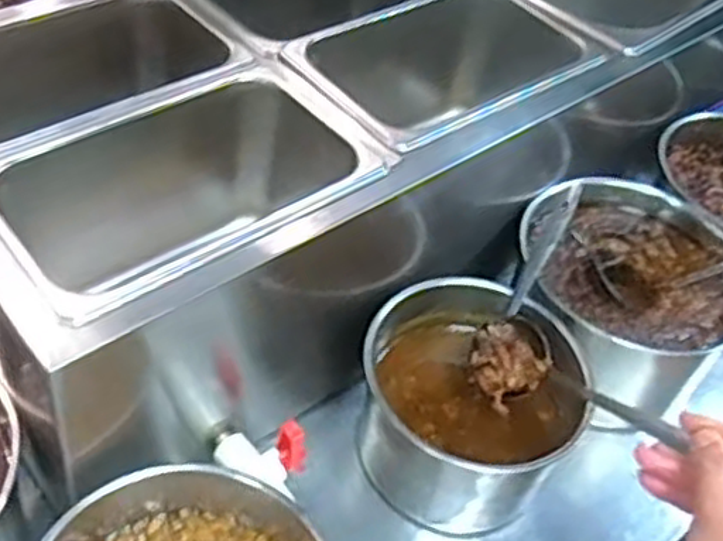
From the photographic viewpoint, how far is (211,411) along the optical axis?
2.292 ft

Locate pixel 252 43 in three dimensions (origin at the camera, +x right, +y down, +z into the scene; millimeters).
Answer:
(-91, -189, 699)

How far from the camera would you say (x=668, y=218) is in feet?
2.60

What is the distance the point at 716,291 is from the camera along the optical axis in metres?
0.75

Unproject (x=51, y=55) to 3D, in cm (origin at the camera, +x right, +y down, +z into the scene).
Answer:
(-25.3, -17.5, 68.2)

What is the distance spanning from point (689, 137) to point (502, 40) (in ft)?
0.79

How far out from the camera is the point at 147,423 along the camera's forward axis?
0.67 m

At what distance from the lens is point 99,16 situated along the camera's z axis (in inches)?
27.16

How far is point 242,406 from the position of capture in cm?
72.8

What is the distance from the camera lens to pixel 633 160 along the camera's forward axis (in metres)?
0.94

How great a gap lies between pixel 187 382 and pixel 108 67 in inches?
10.57

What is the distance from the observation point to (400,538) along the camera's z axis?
2.205 ft

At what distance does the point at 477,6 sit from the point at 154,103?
33.3cm

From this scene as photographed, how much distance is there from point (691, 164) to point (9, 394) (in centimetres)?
68.5

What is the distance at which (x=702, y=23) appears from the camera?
0.81m

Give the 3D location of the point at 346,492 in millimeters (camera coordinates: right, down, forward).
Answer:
(-12, 166, 676)
